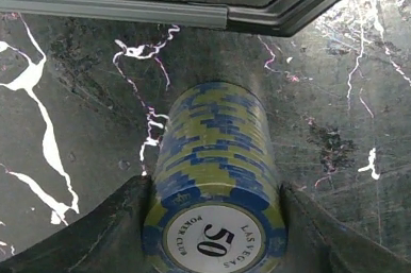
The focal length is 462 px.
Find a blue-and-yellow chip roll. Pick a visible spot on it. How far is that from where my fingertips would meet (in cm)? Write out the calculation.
Where the fingertips would meet: at (214, 190), depth ≈ 14.9 cm
Blue-and-yellow chip roll: at (215, 185), depth ≈ 11.7 cm
Forward = object depth - fingertip depth = 11.7 - 14.9 = -3.2 cm
Right of the fingertips ≈ 0.1 cm
Down from the fingertips ≈ -0.5 cm
Straight-line distance = √(forward² + right² + down²) = √((-3.2)² + 0.1² + (-0.5)²) = 3.2 cm
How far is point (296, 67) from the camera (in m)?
0.170
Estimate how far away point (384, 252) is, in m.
0.087
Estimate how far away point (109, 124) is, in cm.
18.2
